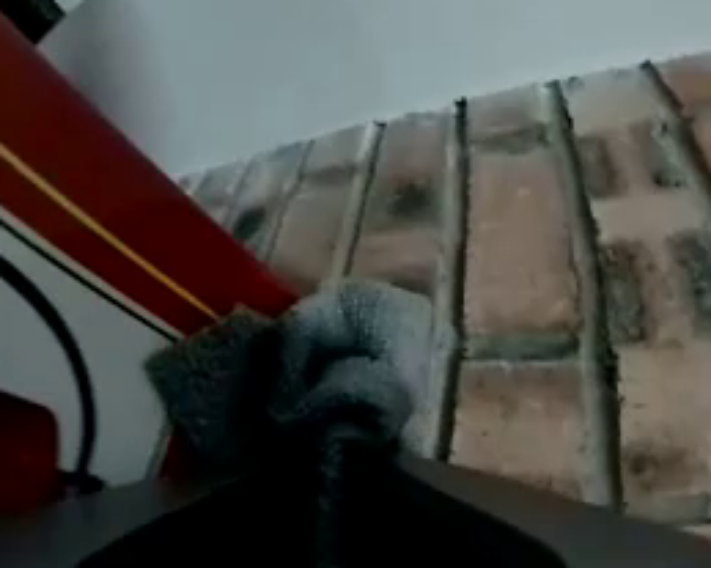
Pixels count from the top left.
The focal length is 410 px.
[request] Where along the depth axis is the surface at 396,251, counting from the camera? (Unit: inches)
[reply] About 8 inches.
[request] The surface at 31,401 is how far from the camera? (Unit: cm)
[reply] About 6 centimetres.
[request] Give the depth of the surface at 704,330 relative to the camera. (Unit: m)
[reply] About 0.13 metres.
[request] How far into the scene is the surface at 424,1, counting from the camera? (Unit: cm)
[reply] About 22 centimetres.
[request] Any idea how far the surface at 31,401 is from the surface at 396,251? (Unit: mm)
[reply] About 177 millimetres.
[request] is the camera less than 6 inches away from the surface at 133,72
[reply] Nope.
